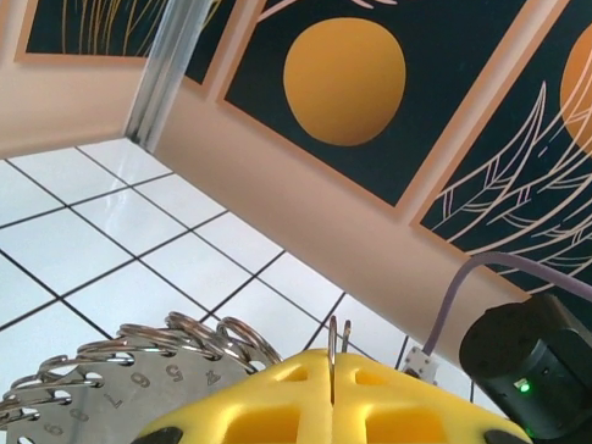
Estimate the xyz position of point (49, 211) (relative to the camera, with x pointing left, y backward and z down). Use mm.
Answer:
(259, -520, -11)

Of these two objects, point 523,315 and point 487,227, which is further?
point 487,227

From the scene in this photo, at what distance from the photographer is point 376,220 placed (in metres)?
0.706

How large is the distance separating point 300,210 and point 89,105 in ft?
1.100

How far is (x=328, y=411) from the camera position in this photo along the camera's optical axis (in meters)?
0.070

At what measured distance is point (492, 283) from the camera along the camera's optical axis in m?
0.666

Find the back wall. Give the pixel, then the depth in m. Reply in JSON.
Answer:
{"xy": [337, 200], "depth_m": 0.720}

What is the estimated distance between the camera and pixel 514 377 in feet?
0.881

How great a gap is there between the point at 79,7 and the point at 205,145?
0.892 feet

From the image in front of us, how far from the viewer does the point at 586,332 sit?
277 millimetres

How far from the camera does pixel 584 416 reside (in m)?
0.260

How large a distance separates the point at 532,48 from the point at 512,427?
616 millimetres

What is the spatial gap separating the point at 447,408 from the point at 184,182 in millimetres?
663

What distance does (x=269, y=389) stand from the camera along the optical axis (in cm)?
7.6

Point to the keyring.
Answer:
(333, 343)

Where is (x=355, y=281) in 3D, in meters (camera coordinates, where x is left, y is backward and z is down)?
(-0.092, -0.742, 0.090)

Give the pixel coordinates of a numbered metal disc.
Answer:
[82,420]

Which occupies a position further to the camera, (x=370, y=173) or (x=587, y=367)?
(x=370, y=173)

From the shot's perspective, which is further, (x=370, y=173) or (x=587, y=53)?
(x=370, y=173)

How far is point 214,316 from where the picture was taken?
505 millimetres
